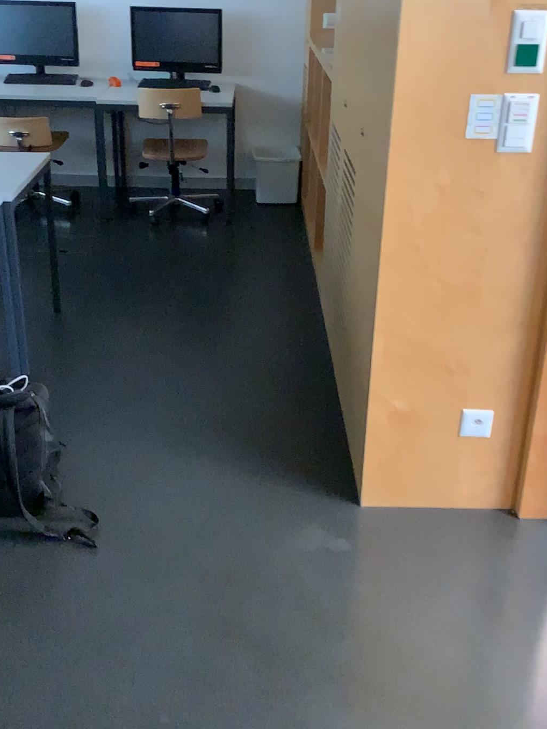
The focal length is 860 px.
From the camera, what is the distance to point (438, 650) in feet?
6.99

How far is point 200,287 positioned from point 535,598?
241 cm

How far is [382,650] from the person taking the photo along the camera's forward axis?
2.12 metres

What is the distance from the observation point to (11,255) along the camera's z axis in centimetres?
381

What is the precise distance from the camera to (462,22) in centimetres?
203

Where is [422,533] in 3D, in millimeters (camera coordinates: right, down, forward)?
(433, 489, 2541)

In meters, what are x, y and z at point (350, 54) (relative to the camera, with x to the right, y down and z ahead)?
(0.28, -1.13, 3.06)

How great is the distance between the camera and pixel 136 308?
3.98m

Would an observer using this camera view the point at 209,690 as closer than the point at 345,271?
Yes

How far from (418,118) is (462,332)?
62 cm

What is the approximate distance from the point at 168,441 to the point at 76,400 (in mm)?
455

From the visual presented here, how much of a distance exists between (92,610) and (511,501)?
1.26 metres

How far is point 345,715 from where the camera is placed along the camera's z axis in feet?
6.42

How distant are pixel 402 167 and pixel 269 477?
1.11 m

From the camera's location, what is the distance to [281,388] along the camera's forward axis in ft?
10.9

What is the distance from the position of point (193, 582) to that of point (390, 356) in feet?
2.67

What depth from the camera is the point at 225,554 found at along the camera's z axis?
244 centimetres

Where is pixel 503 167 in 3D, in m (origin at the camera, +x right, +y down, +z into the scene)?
(0.59, -0.51, 2.19)

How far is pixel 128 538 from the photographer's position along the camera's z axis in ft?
8.15
